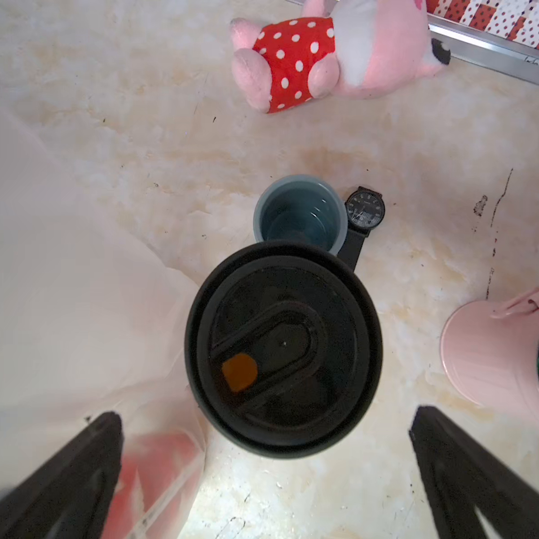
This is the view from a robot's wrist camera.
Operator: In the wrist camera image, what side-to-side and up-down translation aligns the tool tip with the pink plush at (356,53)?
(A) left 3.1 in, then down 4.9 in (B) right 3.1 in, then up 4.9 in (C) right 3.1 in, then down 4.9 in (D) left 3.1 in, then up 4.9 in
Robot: (B)
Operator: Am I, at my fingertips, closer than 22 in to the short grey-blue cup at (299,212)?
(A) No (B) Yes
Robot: (B)
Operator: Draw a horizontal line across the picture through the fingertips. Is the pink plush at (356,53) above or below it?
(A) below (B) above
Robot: (B)
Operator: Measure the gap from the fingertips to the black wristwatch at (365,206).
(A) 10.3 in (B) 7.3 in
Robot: (A)
